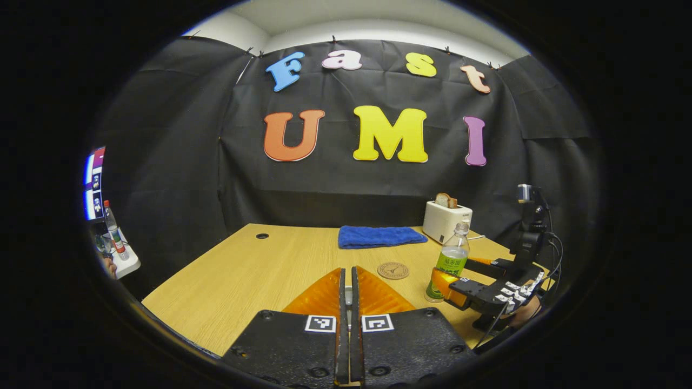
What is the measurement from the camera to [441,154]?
680 millimetres

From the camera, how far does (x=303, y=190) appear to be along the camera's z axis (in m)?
0.74

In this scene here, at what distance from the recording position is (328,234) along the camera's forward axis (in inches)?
26.53

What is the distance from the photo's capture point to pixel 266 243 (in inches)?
21.76

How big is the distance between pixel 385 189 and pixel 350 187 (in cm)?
14.9

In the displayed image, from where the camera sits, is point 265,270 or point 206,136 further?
point 206,136

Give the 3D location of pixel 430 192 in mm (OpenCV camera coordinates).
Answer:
(378, -24, 706)

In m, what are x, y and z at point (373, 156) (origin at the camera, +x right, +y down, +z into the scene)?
(0.122, -0.199, 0.714)

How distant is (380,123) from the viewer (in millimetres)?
700

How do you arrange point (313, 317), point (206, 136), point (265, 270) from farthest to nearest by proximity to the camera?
1. point (206, 136)
2. point (265, 270)
3. point (313, 317)

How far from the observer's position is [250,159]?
2.412 ft

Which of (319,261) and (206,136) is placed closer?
(319,261)

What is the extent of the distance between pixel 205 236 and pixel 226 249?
0.33m

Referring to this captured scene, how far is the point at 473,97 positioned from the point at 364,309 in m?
1.15

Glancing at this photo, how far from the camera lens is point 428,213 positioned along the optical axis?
0.66m

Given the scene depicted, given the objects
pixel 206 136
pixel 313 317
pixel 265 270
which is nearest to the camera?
pixel 313 317

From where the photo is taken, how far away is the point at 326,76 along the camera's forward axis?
711mm

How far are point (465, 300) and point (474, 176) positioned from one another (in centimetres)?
76.0

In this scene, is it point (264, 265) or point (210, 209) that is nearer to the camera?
point (264, 265)

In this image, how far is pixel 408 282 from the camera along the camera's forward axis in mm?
358

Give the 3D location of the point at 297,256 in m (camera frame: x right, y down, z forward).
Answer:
(-0.144, 0.205, 0.480)

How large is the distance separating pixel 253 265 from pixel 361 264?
1.014 feet

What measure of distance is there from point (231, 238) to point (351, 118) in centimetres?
77.3
